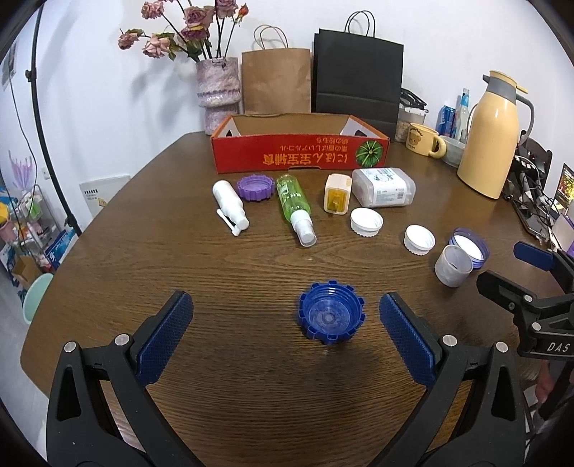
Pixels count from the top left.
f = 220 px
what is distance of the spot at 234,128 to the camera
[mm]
511 millimetres.
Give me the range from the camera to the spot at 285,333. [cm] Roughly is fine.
16 centimetres.
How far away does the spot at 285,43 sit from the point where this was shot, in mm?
501 millimetres.
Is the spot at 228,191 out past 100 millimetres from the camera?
Yes.
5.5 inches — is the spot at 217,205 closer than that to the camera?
No.
